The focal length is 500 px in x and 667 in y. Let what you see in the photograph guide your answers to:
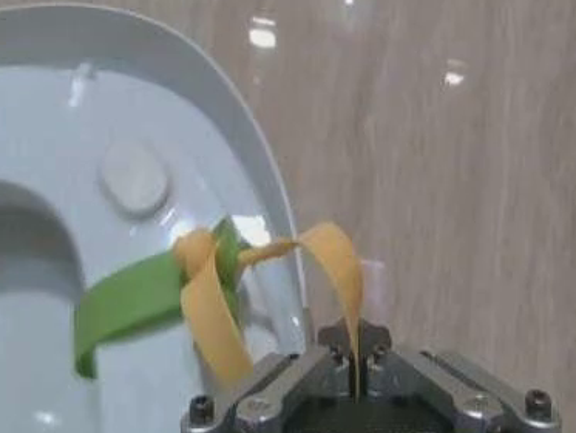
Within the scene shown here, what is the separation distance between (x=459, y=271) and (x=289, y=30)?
0.241 metres

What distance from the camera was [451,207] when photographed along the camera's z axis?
46.2 cm

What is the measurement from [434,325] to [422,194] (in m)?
0.092

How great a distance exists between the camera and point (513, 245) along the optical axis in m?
0.453

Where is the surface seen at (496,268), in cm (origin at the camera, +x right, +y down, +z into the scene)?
(19.4, 3.6, 45.0)

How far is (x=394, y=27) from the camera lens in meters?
0.491

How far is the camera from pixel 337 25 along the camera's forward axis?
0.495 metres

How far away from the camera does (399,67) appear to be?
1.592ft

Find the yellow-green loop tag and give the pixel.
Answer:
(221, 291)

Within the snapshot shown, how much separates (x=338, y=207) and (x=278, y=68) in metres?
0.120

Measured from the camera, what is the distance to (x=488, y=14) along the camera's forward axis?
0.486 metres

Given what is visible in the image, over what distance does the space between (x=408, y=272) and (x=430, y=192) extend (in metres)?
0.062

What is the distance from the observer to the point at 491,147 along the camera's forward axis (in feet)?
1.534

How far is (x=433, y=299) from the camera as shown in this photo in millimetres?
450

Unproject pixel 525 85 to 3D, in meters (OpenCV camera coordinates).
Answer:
(0.236, -0.097, 0.474)
